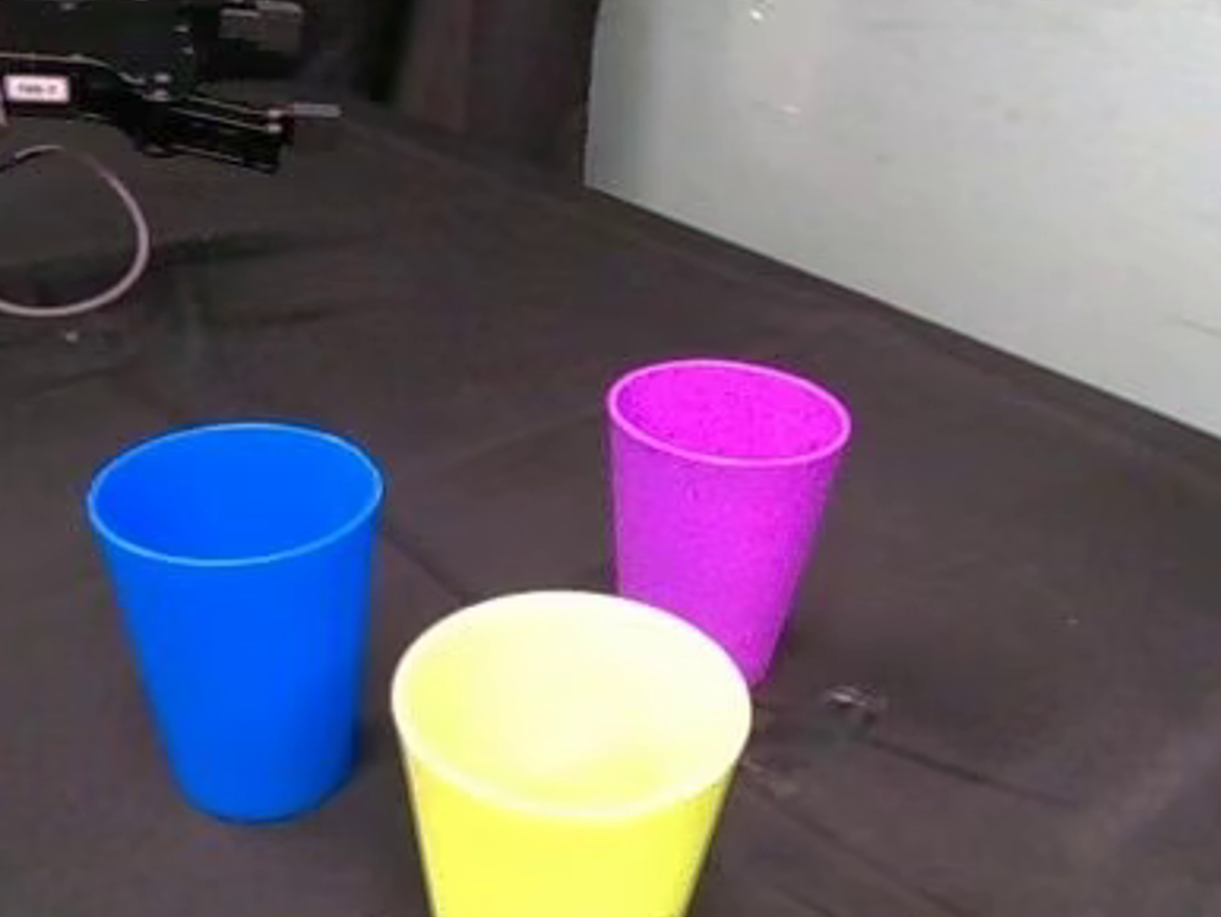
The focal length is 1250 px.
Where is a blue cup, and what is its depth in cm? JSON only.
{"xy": [241, 615], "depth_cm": 26.0}
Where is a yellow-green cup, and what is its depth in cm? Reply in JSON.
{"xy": [564, 826], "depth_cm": 19.8}
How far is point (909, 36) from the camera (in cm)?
87.3
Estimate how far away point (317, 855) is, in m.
0.298
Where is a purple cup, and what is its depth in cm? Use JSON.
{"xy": [729, 510], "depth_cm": 31.1}
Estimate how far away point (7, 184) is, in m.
0.705
